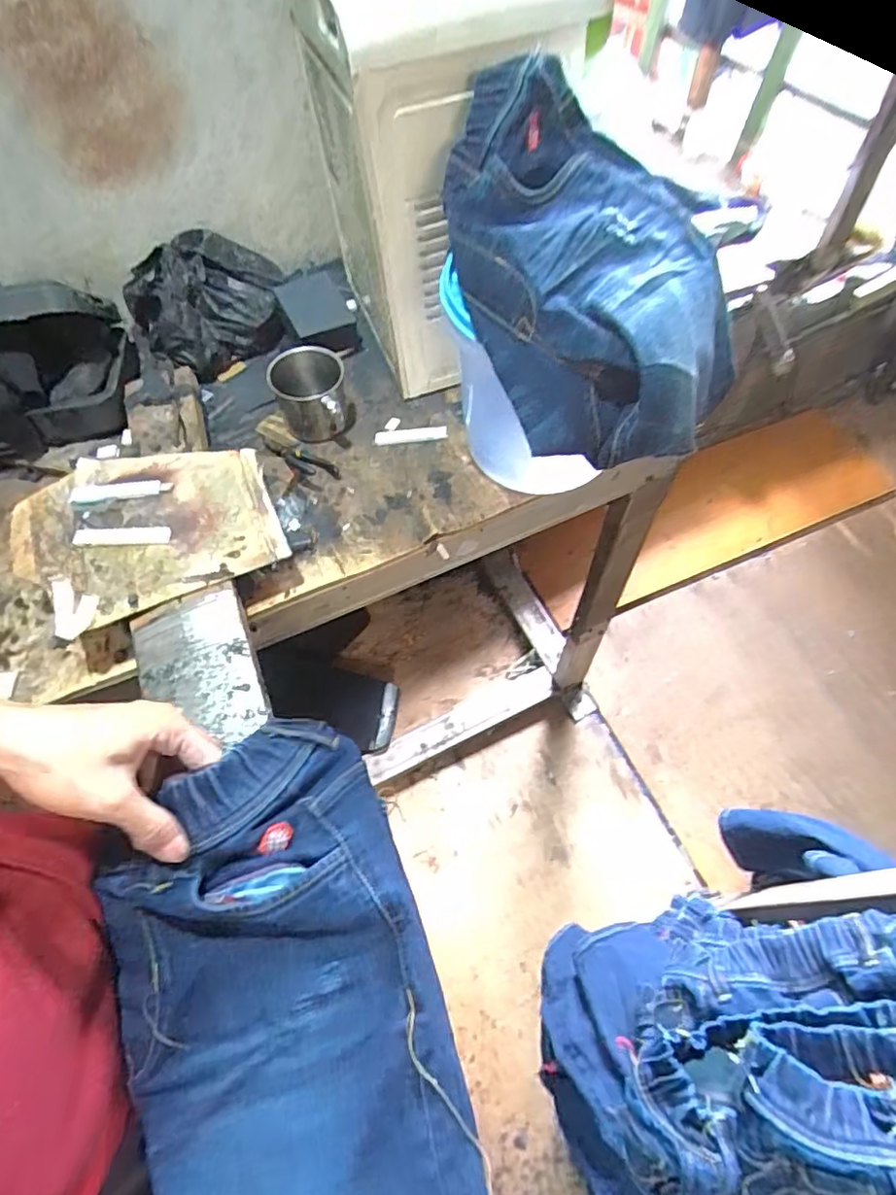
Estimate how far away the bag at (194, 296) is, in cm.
73.6
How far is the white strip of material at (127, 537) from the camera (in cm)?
55.8
